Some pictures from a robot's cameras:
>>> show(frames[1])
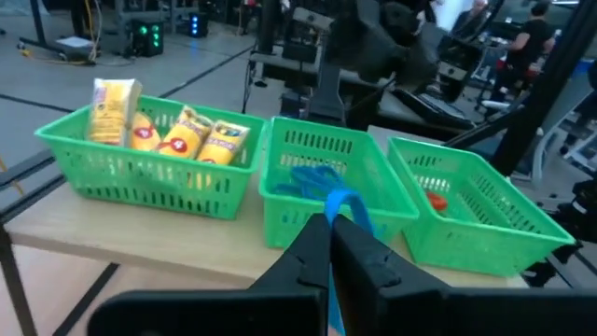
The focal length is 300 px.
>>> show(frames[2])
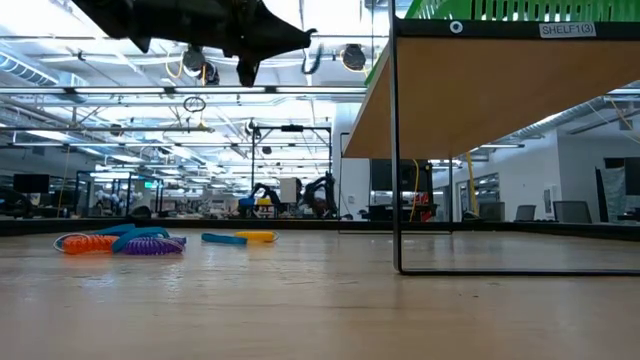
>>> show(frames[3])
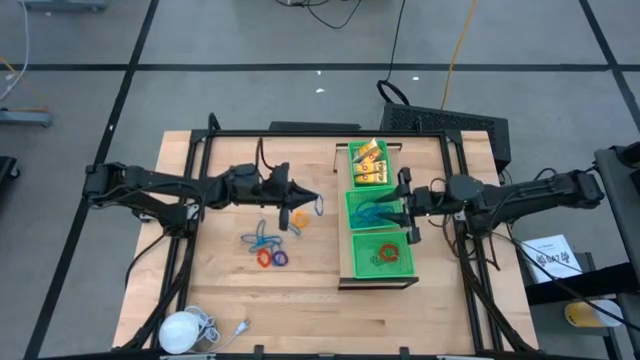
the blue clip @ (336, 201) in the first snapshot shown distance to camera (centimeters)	11
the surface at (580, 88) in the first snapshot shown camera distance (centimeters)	166
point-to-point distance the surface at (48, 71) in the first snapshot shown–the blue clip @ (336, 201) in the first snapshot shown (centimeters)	402
